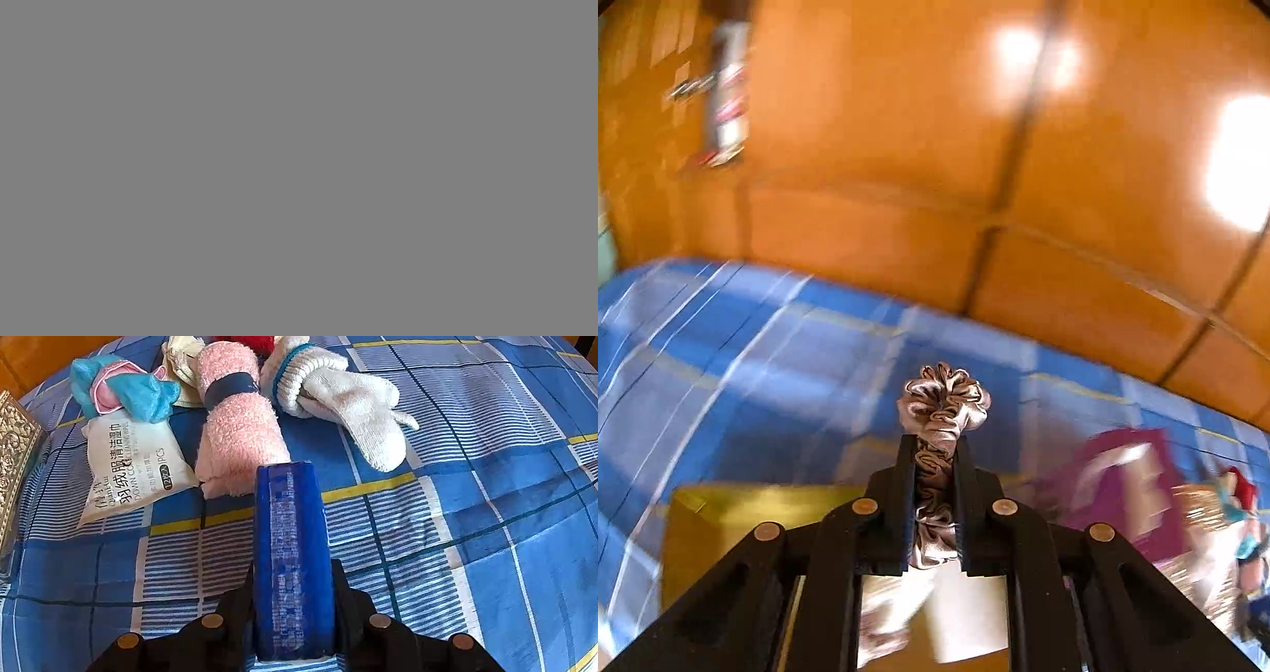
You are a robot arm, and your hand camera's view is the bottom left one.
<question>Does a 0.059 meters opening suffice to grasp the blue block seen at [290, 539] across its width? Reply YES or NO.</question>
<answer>YES.</answer>
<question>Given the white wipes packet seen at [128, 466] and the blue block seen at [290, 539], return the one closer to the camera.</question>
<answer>The blue block.</answer>
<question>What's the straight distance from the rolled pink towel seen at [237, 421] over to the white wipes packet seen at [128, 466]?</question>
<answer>0.077 meters.</answer>
